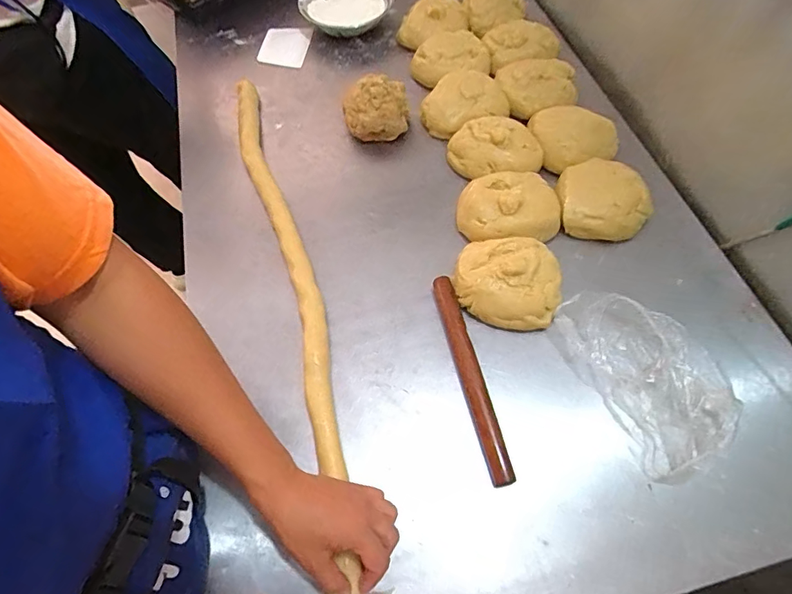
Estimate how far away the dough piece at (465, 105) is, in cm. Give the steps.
Edges: (420, 120), (501, 88)
Physical size ≈ 15.6 cm
Size in the image = √((501 − 420)² + (120 − 88)²) = 87 px
Focal length ≈ 450 px
Distance = focal length × physical size / size in the image = 450 × 15.6 / 87 = 80.7 cm
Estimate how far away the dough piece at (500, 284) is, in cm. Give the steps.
Edges: (451, 280), (562, 280)
Physical size ≈ 15.5 cm
Size in the image = 562 − 451 = 111 px
Distance = focal length × physical size / size in the image = 450 × 15.5 / 111 = 62.8 cm
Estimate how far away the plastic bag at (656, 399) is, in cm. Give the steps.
Edges: (581, 292), (701, 466)
Physical size ≈ 26.2 cm
Size in the image = √((701 − 581)² + (466 − 292)²) = 211 px
Distance = focal length × physical size / size in the image = 450 × 26.2 / 211 = 55.9 cm
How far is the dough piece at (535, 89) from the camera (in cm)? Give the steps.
Edges: (494, 76), (574, 76)
Physical size ≈ 14.5 cm
Size in the image = 574 − 494 = 80 px
Distance = focal length × physical size / size in the image = 450 × 14.5 / 80 = 81.6 cm
